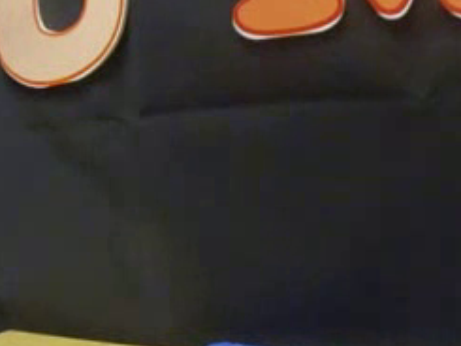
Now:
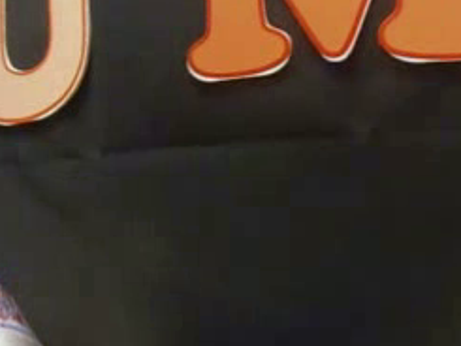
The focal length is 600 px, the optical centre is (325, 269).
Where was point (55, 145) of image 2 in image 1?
[90, 107]
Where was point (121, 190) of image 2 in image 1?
[161, 154]
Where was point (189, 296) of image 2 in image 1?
[231, 265]
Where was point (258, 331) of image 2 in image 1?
[304, 303]
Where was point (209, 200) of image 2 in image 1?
[255, 164]
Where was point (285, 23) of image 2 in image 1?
out of view
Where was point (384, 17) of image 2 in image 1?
out of view
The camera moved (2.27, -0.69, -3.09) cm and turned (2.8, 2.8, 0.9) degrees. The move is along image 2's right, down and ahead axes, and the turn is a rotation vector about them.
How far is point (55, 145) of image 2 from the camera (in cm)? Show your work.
In image 1: (90, 107)
Lens distortion: too large to triangulate
Depth by eye ~ 68.6 cm
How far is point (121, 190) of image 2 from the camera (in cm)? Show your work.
In image 1: (161, 154)
Lens distortion: too large to triangulate
Depth by eye ~ 67.2 cm
